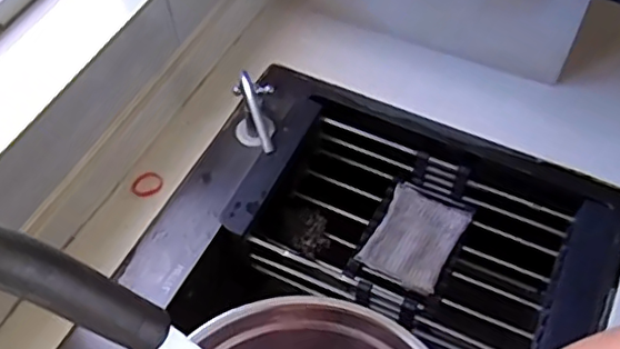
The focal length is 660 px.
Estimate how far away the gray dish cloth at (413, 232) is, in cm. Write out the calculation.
Opposite edges: (442, 202), (399, 284)
True size ≈ 10.6 cm
Size in the image = √((442 − 399)² + (284 − 202)²) = 93 px
Depth = focal length × true size / size in the image = 660 × 10.6 / 93 = 75.2 cm
